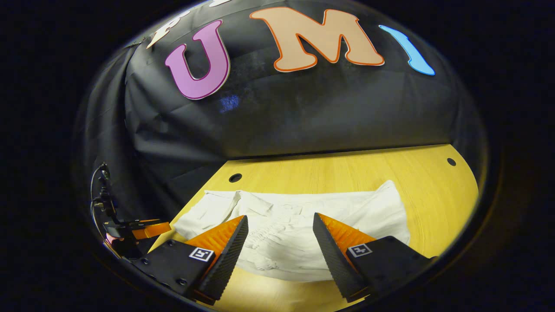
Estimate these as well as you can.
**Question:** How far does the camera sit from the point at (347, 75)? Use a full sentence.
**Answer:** Seen from the camera, the point at (347, 75) lies at a depth of 297mm.

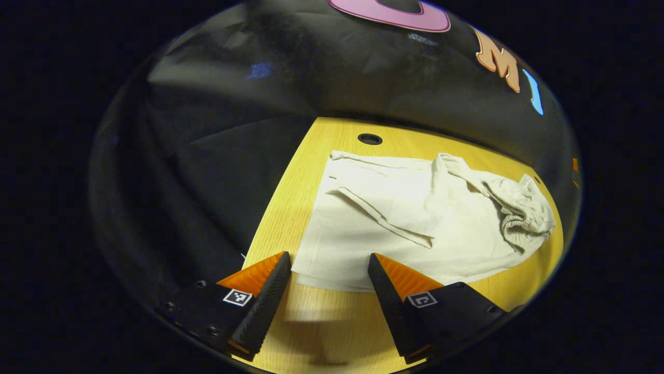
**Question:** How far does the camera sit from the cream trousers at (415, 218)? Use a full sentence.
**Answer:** Seen from the camera, the cream trousers at (415, 218) lies at a depth of 176mm.

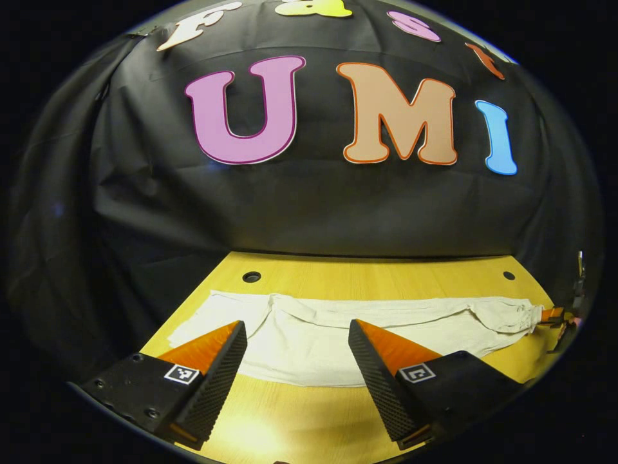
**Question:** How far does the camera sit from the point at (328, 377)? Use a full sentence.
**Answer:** Seen from the camera, the point at (328, 377) lies at a depth of 248mm.

